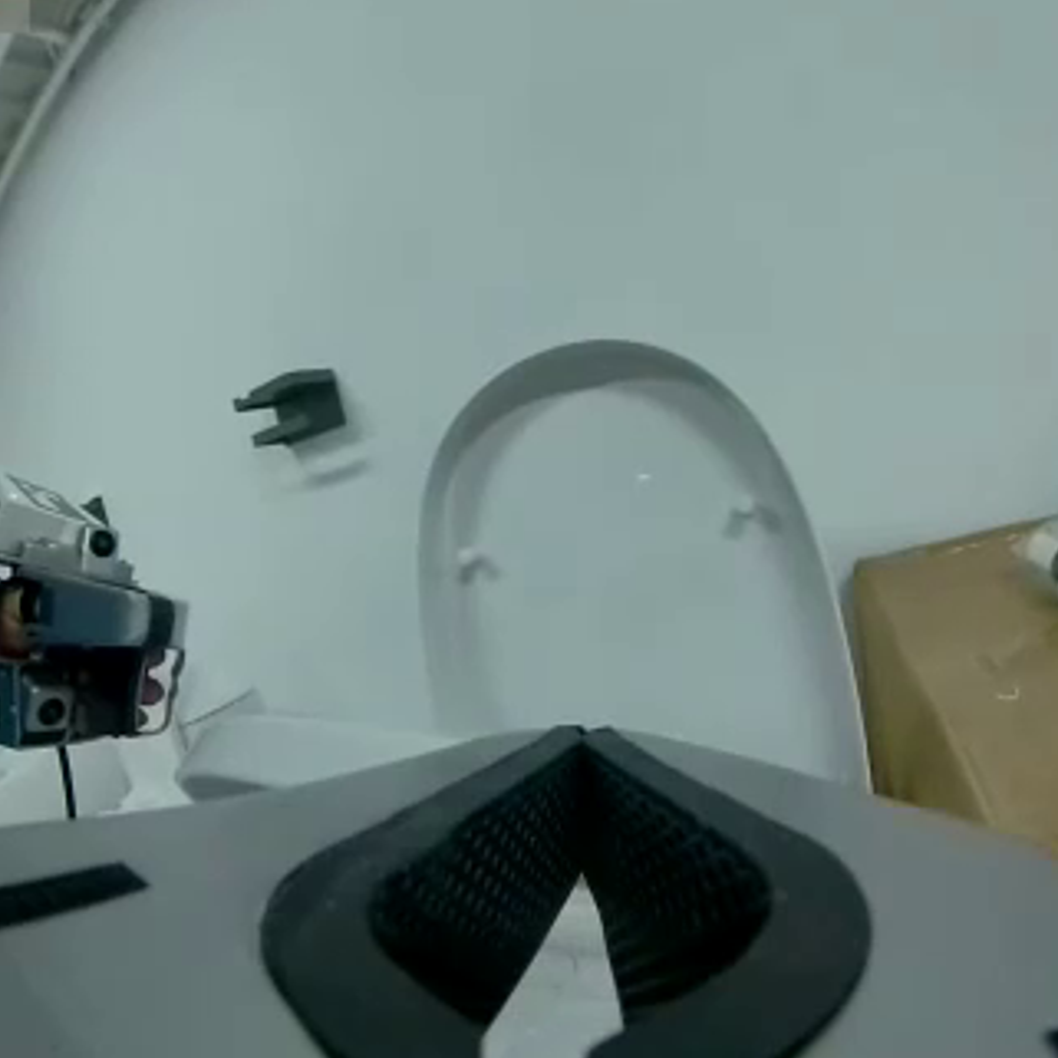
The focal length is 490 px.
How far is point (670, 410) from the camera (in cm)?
41.8
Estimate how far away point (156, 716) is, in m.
0.23
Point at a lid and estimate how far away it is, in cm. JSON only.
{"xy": [611, 558], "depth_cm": 44.0}
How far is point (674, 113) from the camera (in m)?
0.55
